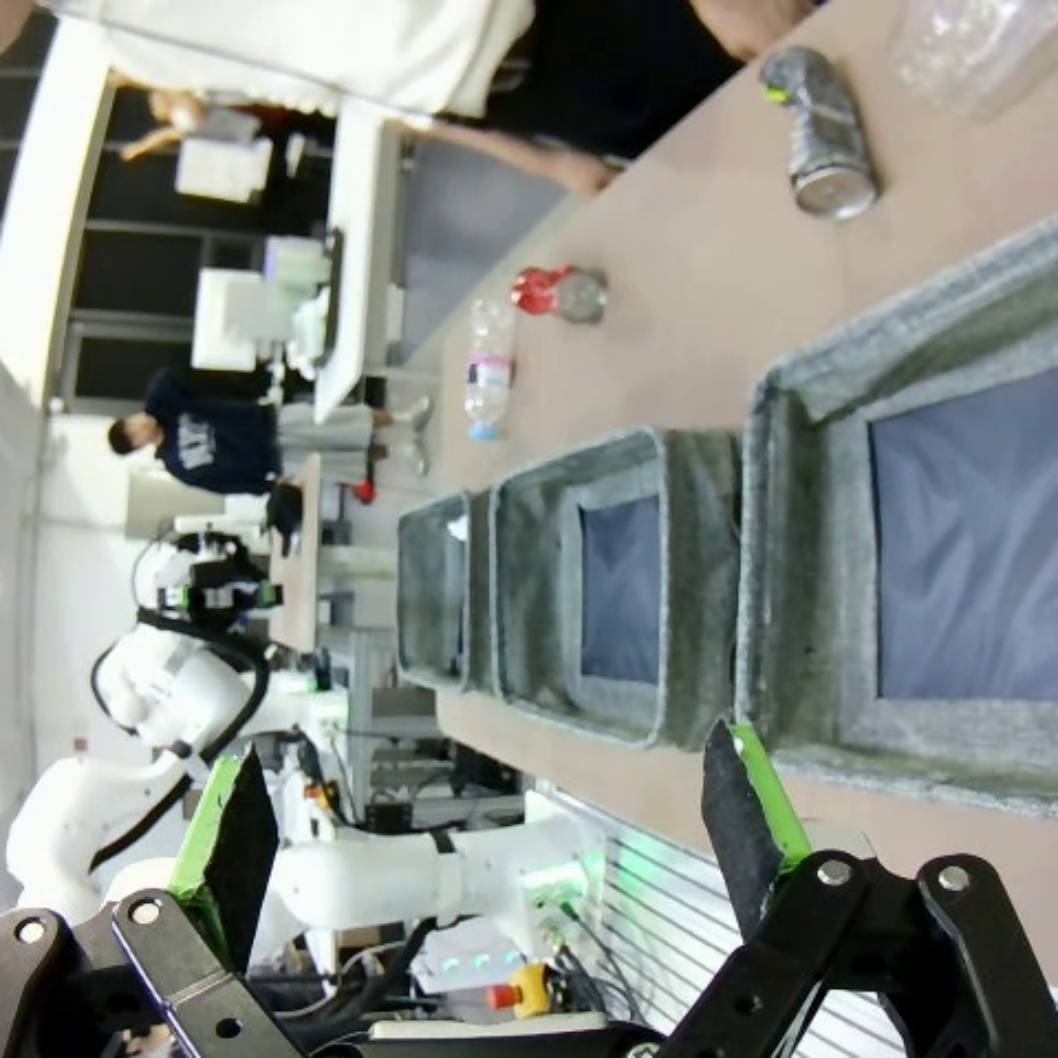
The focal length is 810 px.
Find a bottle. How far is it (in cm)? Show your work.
Pixel: (492, 318)
Opposite edges: (489, 300), (489, 439)
Apparent size = 439 - 300 = 139 px
Real size ~ 16.9 cm
Distance from the camera = focal length * real size / apparent size = 810 * 16.9 / 139 = 98.5 cm
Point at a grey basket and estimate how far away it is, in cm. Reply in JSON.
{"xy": [688, 468], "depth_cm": 51.6}
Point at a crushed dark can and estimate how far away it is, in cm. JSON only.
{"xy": [829, 164], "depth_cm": 39.7}
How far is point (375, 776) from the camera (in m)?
2.447
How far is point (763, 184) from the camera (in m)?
0.516
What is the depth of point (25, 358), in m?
4.922
